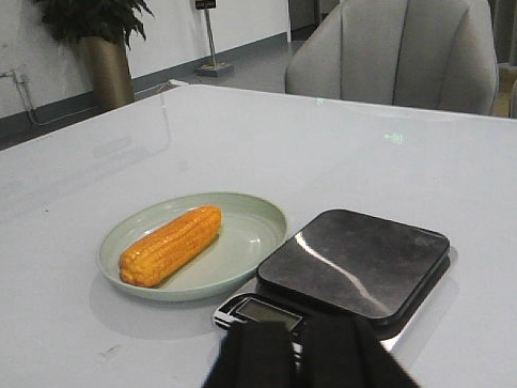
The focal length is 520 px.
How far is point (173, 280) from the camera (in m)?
0.516
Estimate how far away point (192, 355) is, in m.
0.433
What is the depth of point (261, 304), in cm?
44.6
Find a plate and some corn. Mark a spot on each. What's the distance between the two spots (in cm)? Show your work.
Plate: pixel (253, 224), depth ≈ 59.4 cm
Corn: pixel (161, 253), depth ≈ 50.4 cm
Gap across the image ≈ 8.6 cm
Depth gap = 59.4 - 50.4 = 9.0 cm
Distance = √(gap across the image² + depth gap²) = √(8.6² + 9.0²) = 12.4 cm
